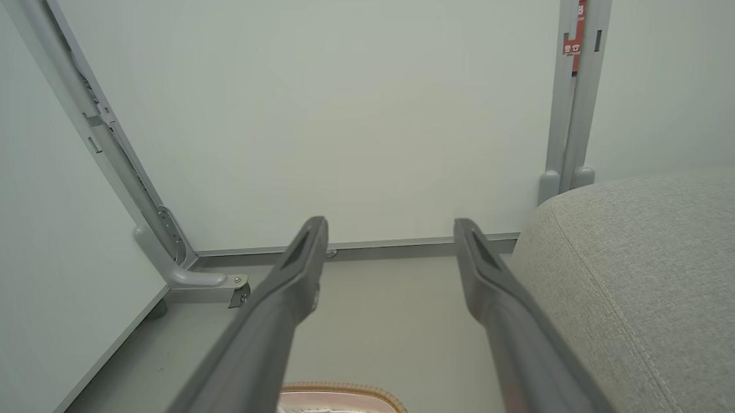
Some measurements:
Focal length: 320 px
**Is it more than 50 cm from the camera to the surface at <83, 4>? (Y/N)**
Y

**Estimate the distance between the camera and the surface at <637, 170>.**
about 62.6 cm

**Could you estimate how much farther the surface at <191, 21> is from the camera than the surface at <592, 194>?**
about 25.2 cm

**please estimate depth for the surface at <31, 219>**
about 56.0 cm

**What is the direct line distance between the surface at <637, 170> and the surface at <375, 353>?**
about 66.5 cm

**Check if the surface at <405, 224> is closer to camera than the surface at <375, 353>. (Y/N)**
N

